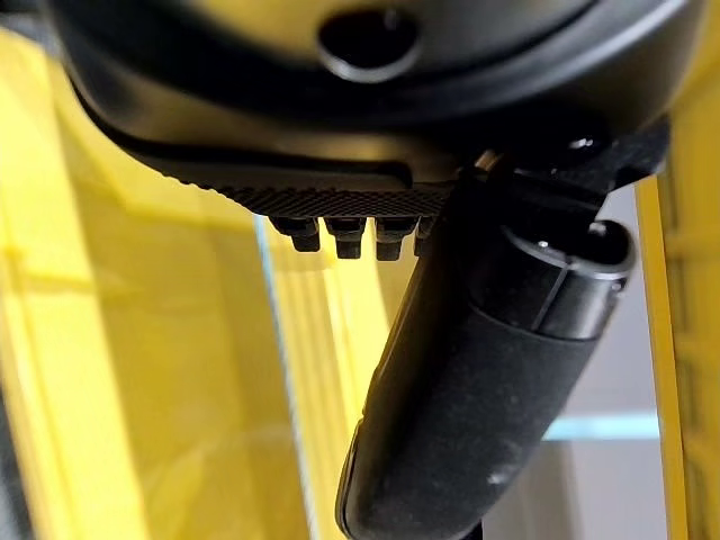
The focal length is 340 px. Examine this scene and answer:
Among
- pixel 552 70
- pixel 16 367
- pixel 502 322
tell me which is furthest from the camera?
pixel 16 367

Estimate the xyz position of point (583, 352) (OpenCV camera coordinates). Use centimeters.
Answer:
(4.3, 1.5, 7.1)

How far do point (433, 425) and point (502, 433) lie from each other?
0.02m

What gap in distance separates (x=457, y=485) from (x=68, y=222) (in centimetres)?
56.6

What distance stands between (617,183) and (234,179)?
7.4cm

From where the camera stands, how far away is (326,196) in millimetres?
76

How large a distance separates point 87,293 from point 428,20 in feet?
1.85

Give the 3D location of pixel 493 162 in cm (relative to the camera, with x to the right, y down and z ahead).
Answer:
(2.2, -2.2, 6.3)

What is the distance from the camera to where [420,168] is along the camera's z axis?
2.54 inches

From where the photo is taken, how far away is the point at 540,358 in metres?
0.07

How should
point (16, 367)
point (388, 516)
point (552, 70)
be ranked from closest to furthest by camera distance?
point (552, 70) < point (388, 516) < point (16, 367)

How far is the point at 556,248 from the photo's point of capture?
65 millimetres

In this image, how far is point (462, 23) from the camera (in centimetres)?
4.2

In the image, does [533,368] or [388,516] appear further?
[388,516]

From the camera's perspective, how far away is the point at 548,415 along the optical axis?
78 millimetres

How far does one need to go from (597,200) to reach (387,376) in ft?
0.20

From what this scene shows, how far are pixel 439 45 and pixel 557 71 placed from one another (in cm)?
1.7

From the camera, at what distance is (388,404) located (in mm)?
88

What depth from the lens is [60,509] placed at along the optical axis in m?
0.39

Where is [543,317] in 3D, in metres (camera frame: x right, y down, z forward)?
(0.033, 0.007, 0.067)

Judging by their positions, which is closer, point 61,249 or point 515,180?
point 515,180

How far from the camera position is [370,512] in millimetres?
101
